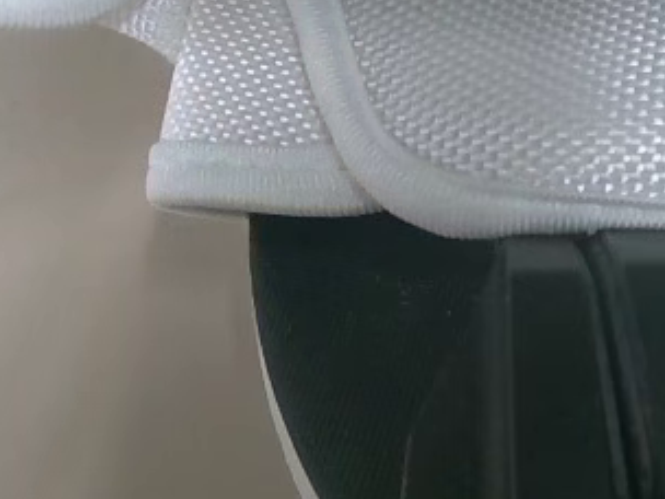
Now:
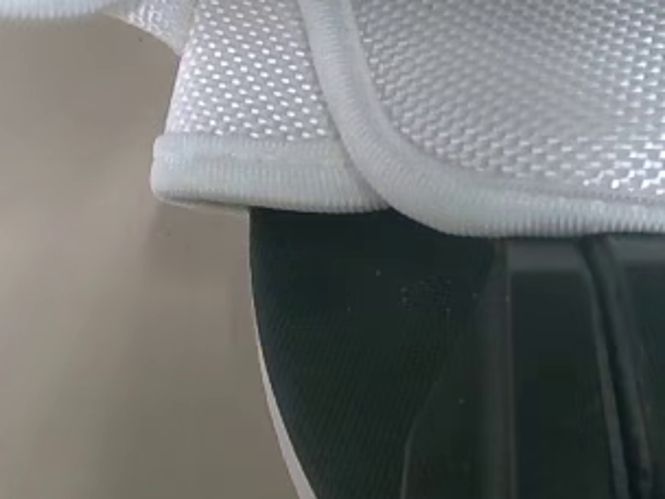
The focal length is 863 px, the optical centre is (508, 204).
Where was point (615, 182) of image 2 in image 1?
[609, 185]
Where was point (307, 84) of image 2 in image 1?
[299, 89]
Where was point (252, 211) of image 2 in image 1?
[250, 217]
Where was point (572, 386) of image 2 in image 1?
on the gripper
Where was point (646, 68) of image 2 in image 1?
[637, 68]
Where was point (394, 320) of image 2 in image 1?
[389, 323]
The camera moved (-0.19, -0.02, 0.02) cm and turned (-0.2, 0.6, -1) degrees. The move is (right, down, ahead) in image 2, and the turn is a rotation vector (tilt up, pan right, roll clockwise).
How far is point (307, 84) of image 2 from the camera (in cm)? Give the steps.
Same point in image 1: (299, 89)
Lens distortion: small
Corrected for the turn = (299, 89) rotated by (0.2, -0.6, 1) degrees = (291, 82)
Shift in x = 291 − 307 = -16 px
Pixels from centre = 291 − 508 = -217 px
Depth = (focal length × move right − pixels from centre × move ahead) ÷ shift = (863 × (-0.19) − (-217) × 0.02) ÷ (-16) = (-163.97 − (-4.34)) ÷ (-16) = -159.63 ÷ (-16) = 10.0 cm
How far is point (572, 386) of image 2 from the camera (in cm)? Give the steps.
Same point in image 1: it moves with the camera, so can't triangulate
Estimated depth ≈ 6.2 cm
